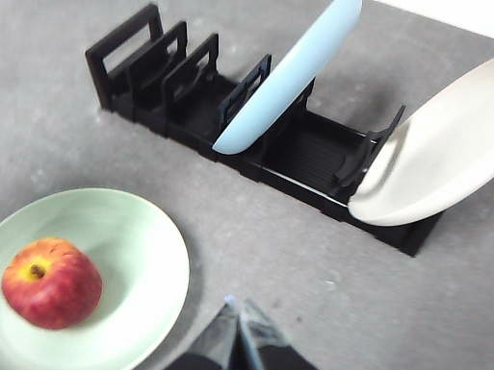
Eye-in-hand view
**Question:** Looking at the apple, how wide is it in millimetres? Roughly is fine.
**Answer:** approx. 73 mm

